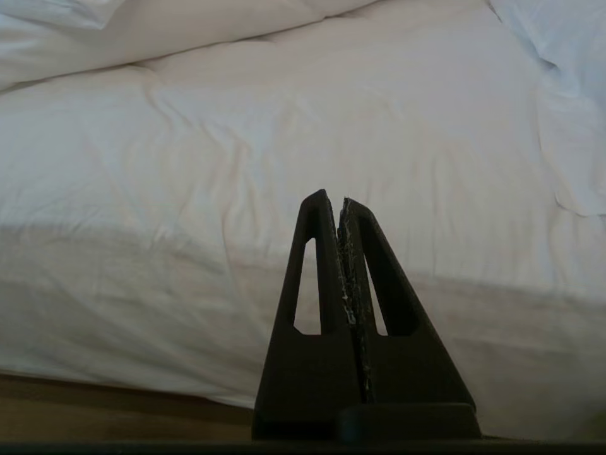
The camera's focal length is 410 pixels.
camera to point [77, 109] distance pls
0.447 metres

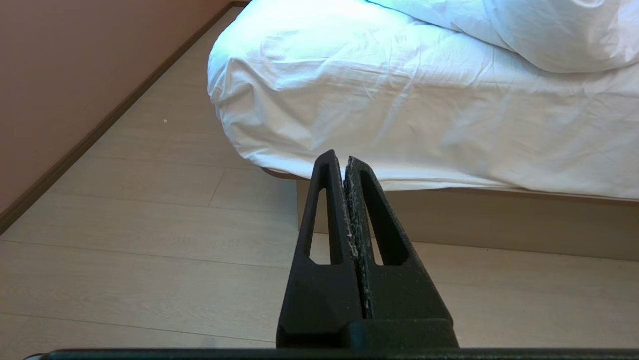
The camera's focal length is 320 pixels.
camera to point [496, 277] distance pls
0.864 metres

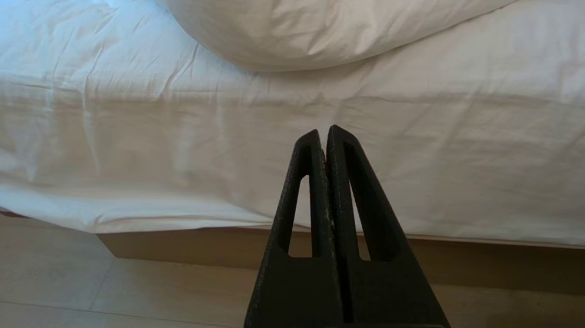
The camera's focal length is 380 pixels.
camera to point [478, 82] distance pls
0.392 metres

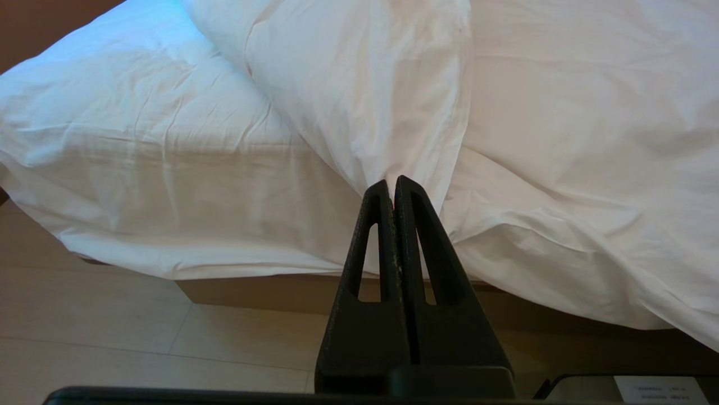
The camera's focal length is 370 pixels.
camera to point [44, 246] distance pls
1.073 metres

